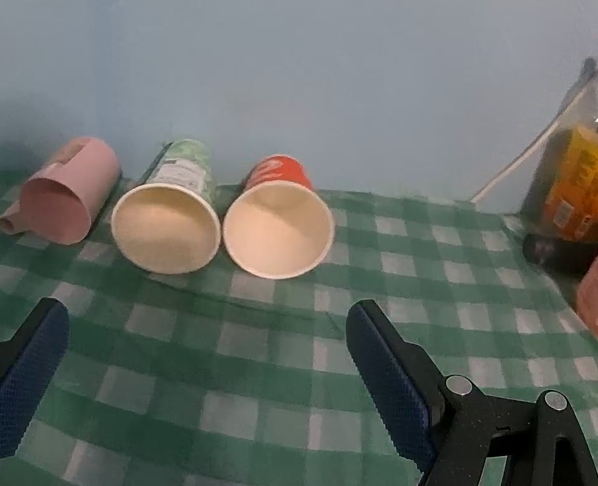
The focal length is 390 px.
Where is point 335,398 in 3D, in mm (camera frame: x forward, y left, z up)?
(254, -29, -108)

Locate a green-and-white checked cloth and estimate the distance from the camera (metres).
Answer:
[225,422], 0.226 metres

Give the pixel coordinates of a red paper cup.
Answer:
(281, 222)

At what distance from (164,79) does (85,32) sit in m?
0.096

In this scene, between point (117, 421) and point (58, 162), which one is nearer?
point (117, 421)

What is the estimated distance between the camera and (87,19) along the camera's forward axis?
28.4 cm

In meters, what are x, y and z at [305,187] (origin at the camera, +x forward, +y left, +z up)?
(0.289, -0.005, 0.041)

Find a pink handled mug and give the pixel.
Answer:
(69, 200)

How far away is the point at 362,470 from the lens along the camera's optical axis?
216 mm

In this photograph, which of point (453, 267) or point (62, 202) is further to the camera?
point (453, 267)

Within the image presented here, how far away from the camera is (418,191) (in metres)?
0.450

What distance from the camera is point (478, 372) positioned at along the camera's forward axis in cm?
28.5

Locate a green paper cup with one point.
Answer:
(172, 216)

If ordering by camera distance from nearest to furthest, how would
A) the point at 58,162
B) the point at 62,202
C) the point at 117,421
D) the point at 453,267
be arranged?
the point at 117,421 < the point at 58,162 < the point at 62,202 < the point at 453,267

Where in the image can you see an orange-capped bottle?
[593,153]

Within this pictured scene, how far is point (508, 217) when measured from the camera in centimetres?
46.1

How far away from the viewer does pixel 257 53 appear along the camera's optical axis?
33.2cm

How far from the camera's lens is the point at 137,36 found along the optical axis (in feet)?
0.999

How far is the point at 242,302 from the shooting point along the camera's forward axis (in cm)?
30.4

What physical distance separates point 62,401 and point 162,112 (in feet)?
0.948

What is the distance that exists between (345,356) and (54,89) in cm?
38.3

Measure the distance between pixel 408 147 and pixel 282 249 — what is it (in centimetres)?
18.6
